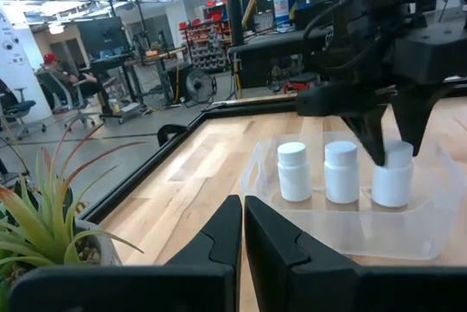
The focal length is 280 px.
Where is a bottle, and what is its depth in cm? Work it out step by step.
Location: (340, 151)
Opposite edges: (342, 141), (342, 203)
Span in pixels = 203 − 141 = 62 px
Real span ≈ 7.4 cm
Distance = focal length × real span / span in pixels = 280 × 7.4 / 62 = 33.4 cm
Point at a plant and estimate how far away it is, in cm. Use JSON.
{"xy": [35, 242], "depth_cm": 13.7}
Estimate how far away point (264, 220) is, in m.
0.082
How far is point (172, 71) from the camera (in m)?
3.652
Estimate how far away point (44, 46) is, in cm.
390.2
